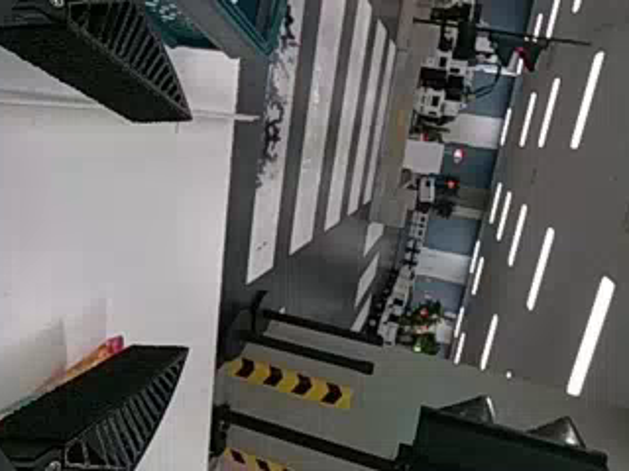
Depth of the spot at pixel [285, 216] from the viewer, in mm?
3166 mm

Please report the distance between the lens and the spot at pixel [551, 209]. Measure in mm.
6125 mm

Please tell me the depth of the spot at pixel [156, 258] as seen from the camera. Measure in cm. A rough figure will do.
55 cm

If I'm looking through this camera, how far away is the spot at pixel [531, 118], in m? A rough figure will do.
9.17 m

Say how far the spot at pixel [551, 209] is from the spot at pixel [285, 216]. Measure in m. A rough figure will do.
4.78 m

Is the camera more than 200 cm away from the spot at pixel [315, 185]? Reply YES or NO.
YES

